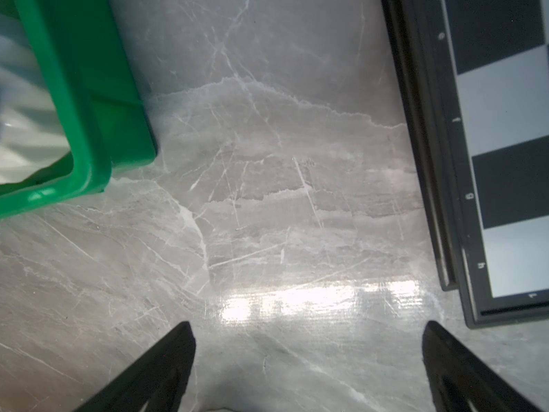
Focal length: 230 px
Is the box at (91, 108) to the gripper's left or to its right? Left!
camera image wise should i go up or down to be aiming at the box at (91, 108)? Up from the camera's view.
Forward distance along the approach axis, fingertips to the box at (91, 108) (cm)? 7 cm.
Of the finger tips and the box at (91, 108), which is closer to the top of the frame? The box at (91, 108) is closer to the top edge than the finger tips.
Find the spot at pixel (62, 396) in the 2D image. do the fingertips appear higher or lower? The fingertips are higher in the 2D image.
